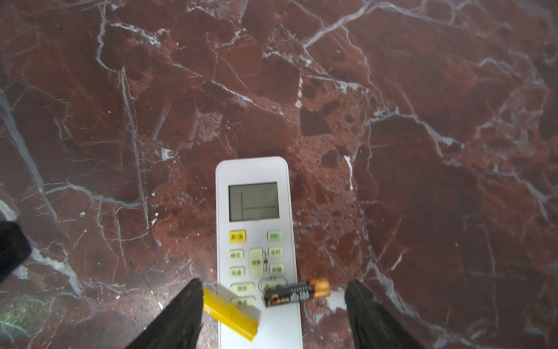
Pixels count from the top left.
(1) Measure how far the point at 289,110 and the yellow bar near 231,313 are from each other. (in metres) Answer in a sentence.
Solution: The real-world distance between the point at 289,110 and the yellow bar near 231,313 is approximately 0.149 metres.
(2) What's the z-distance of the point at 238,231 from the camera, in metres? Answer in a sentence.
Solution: The camera sees the point at 238,231 at a depth of 0.138 metres.
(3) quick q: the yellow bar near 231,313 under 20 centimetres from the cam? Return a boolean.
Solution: True
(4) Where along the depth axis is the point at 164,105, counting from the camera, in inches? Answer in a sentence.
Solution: The point at 164,105 has a depth from the camera of 6.9 inches.
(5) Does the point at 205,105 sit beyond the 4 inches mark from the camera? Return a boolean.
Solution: True
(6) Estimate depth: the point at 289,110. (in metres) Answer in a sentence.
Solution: From the viewpoint of this photo, the point at 289,110 is 0.173 metres away.
